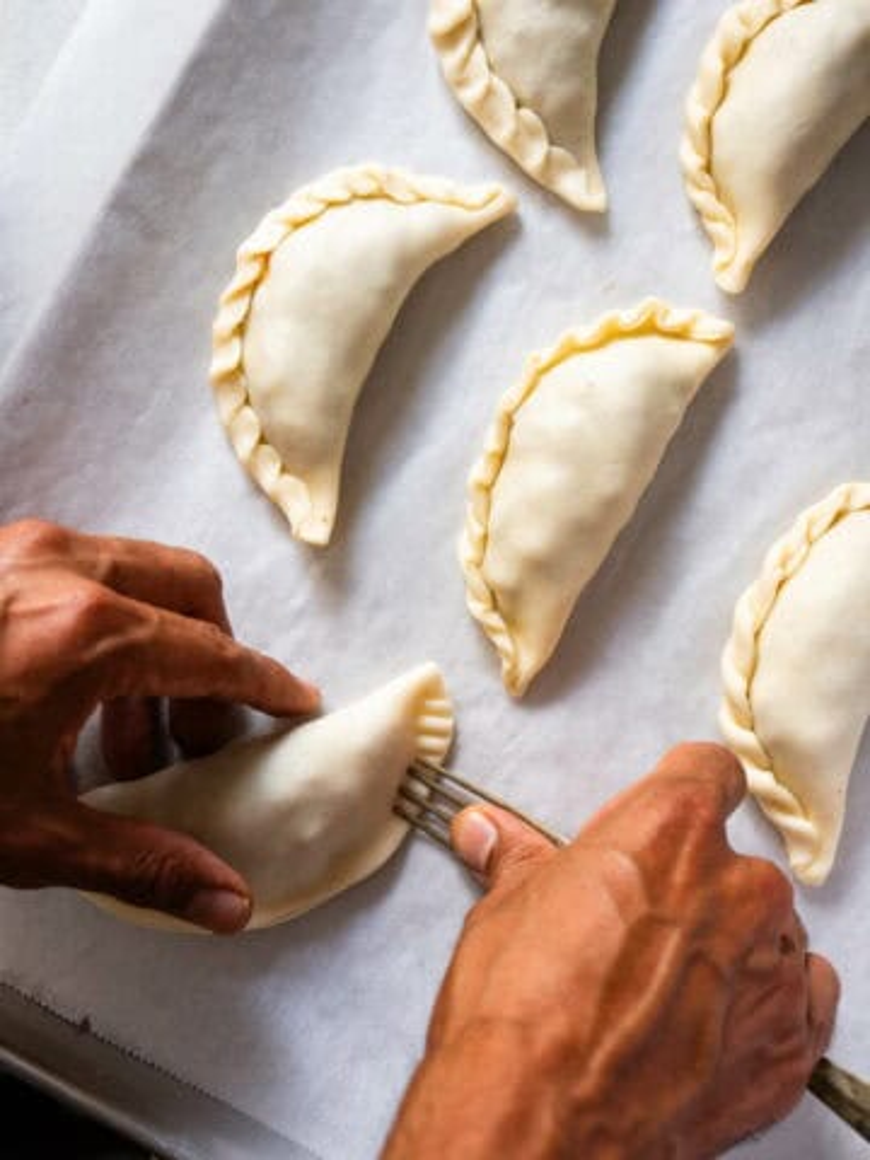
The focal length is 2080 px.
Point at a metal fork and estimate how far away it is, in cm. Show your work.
Pixel: (448, 801)
Opposite edges: (399, 789), (566, 839)
Apparent size = √((566 − 399)² + (839 − 789)²) = 174 px
Actual size ≈ 5.1 cm
Depth = focal length × actual size / apparent size = 2080 × 5.1 / 174 = 61.0 cm
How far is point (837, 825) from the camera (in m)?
0.61
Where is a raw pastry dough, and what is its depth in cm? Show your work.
Pixel: (576, 470)
Opposite edges: (489, 634), (663, 305)
Apparent size = √((663 − 489)² + (634 − 305)²) = 372 px
Actual size ≈ 10.9 cm
Depth = focal length × actual size / apparent size = 2080 × 10.9 / 372 = 60.9 cm
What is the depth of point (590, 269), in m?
0.62
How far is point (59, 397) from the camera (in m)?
0.61
